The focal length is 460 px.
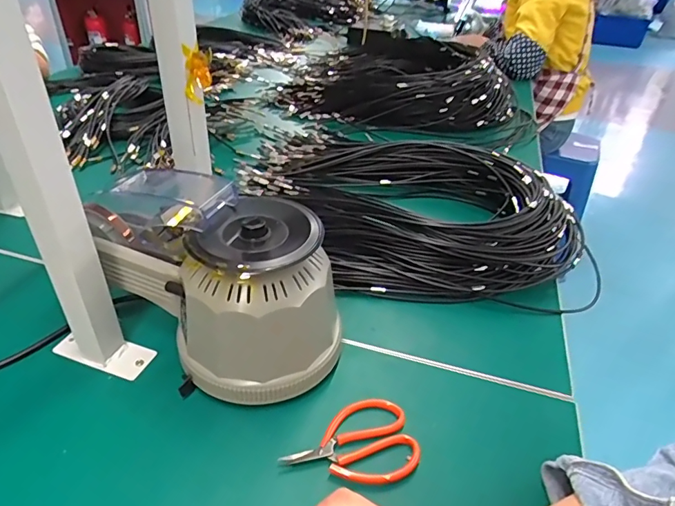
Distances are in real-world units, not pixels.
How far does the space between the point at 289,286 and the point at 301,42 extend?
5.169 ft

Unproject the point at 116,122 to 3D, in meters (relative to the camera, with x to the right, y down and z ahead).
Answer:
(-0.439, -0.260, 0.914)

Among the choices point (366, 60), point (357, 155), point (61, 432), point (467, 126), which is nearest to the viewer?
point (61, 432)

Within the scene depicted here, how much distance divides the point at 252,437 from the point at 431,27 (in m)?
1.870

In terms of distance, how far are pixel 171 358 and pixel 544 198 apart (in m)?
0.496

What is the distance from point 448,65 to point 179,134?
0.841 meters

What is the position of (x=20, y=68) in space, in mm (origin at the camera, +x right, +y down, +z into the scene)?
(-208, -121, 301)

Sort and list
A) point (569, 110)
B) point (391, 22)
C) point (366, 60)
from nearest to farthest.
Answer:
1. point (366, 60)
2. point (569, 110)
3. point (391, 22)

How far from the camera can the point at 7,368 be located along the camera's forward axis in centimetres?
44.2

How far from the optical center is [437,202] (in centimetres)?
78.1

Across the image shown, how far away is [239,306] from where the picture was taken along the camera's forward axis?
0.374 m

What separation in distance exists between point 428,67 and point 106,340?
109.7cm

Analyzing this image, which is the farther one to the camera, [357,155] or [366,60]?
[366,60]

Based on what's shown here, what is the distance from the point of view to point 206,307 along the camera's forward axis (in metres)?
0.380

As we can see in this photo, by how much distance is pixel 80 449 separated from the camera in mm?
383

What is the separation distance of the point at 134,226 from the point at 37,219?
0.117 m

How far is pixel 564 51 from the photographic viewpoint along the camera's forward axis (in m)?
1.414

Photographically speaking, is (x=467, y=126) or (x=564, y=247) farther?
(x=467, y=126)

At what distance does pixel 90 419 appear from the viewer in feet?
1.328

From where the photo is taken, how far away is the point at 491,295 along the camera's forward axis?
0.546 m

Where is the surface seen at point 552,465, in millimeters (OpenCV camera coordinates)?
(172, 170, 370)

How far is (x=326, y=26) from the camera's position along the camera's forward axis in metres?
1.977
